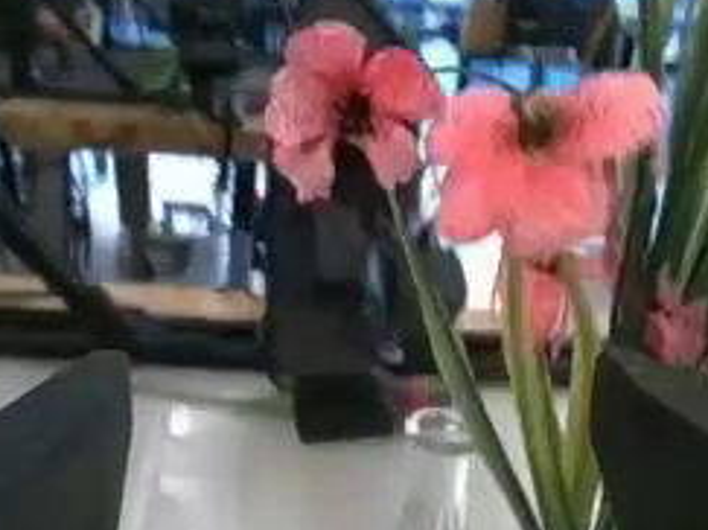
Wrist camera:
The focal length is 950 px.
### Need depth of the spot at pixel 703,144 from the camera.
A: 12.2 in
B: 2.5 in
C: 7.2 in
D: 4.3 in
C: 7.2 in

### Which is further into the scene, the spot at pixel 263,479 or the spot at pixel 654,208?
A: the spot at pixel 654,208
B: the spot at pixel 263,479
B: the spot at pixel 263,479

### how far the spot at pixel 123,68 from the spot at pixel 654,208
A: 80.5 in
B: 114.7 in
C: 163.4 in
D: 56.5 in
A: 80.5 in

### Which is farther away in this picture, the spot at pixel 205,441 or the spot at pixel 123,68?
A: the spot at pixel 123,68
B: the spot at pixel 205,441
A: the spot at pixel 123,68

